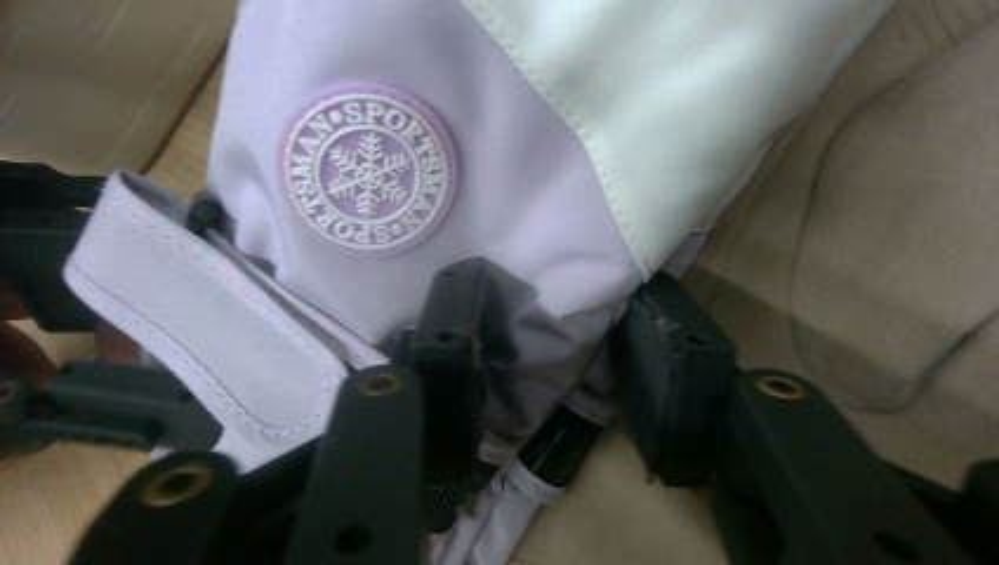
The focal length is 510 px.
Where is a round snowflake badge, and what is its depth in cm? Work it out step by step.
Pixel: (368, 156)
Endpoints: (286, 168), (451, 168)
Size in pixels = 451 - 286 = 165 px
Actual size ≈ 2.9 cm
Depth = focal length * actual size / size in pixels = 510 * 2.9 / 165 = 9.0 cm
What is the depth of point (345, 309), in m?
0.100
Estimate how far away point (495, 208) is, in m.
0.092
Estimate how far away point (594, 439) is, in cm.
9.8
